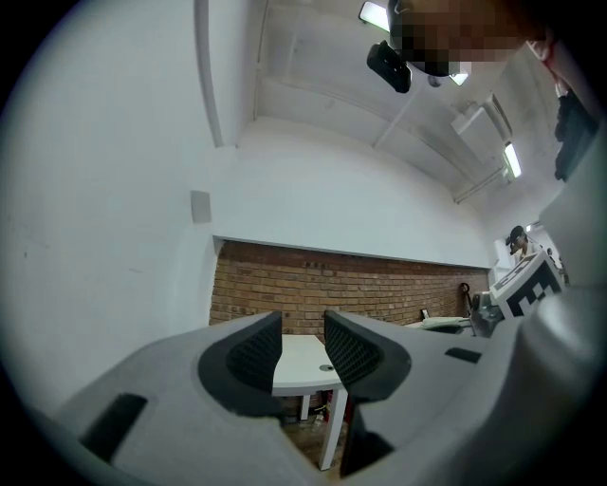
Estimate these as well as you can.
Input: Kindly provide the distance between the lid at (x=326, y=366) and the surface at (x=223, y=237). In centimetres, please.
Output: 102.3 centimetres
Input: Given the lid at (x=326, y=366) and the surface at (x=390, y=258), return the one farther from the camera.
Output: the surface at (x=390, y=258)
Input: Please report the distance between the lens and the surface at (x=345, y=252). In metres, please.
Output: 1.140 metres
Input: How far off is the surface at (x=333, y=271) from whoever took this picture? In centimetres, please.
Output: 118.6 centimetres
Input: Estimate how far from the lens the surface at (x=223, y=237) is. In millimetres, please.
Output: 979 millimetres
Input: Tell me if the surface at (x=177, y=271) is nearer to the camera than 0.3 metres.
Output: no
